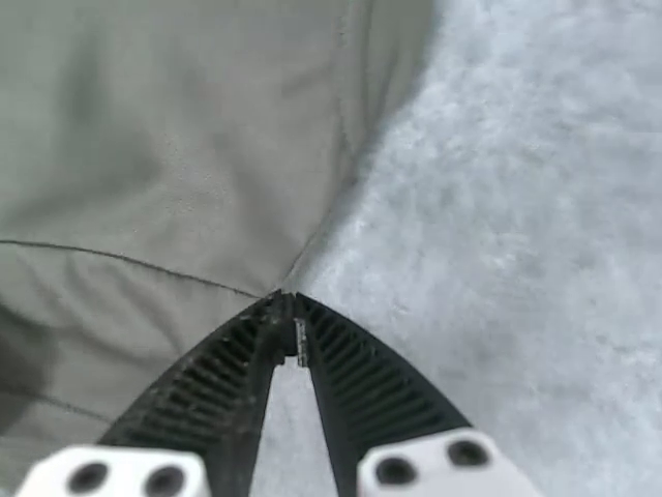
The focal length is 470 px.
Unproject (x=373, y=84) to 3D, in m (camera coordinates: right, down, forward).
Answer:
(0.015, -0.049, 0.146)

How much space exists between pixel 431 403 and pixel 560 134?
108mm

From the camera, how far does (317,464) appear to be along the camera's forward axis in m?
0.19

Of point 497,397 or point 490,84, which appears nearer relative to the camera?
point 490,84

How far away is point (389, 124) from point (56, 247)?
4.48 inches

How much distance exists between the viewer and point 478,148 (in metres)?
0.15

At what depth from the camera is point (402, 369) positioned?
0.10m

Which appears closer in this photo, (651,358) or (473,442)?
(473,442)

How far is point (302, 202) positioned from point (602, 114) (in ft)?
0.34

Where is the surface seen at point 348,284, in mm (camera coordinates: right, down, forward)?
(8, 15, 168)

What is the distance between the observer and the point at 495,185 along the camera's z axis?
159 millimetres

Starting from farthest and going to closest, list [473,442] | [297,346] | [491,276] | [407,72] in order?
1. [491,276]
2. [407,72]
3. [297,346]
4. [473,442]

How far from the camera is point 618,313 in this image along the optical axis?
18.2cm

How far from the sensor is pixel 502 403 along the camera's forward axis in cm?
19.0

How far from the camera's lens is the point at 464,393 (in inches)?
7.38

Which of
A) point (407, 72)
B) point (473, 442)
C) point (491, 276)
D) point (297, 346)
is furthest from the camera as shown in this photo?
point (491, 276)

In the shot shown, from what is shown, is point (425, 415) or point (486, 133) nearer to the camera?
point (425, 415)

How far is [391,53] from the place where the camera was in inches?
5.62

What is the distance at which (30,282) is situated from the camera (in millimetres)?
154

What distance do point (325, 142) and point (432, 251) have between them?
0.06 metres

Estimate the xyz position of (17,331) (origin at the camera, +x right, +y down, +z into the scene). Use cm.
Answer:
(-10.4, 3.0, 15.9)

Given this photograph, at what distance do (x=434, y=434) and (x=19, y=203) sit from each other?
0.14m

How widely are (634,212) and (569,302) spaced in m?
0.04
